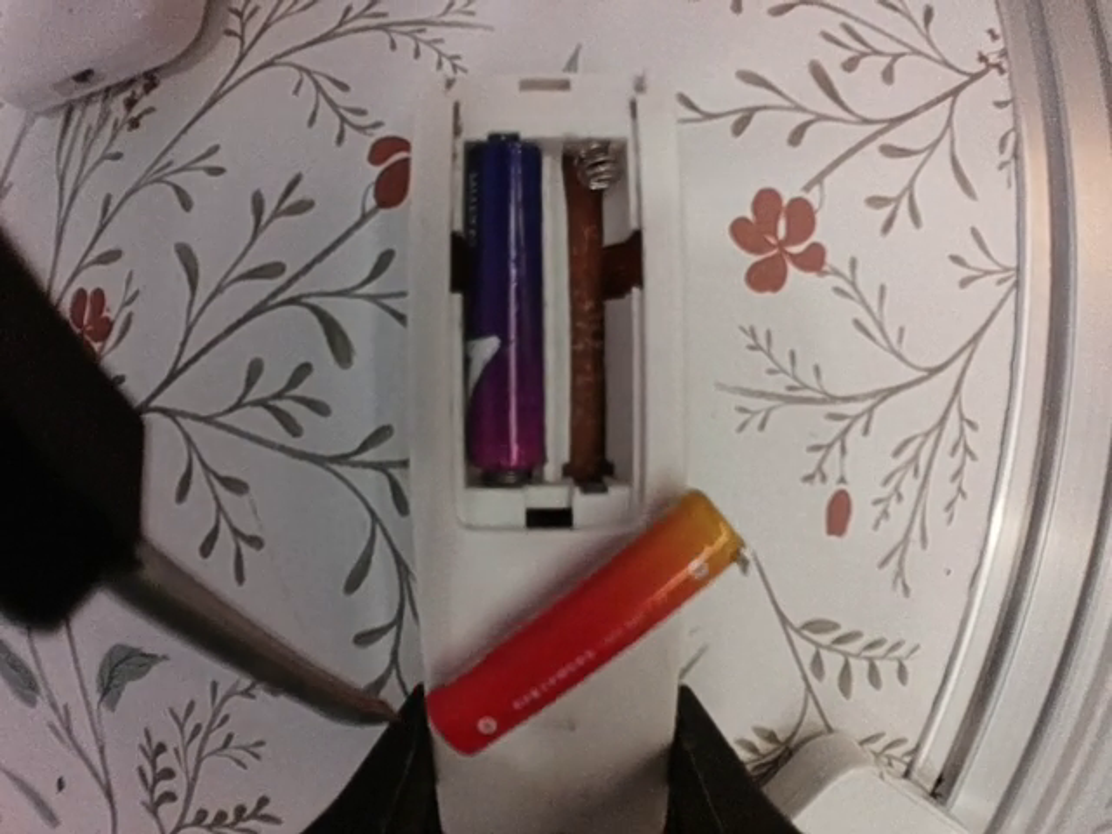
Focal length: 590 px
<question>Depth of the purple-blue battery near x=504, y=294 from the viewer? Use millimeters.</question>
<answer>73 millimeters or so.</answer>
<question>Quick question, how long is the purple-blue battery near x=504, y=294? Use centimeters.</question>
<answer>Probably 4.6 centimeters.</answer>
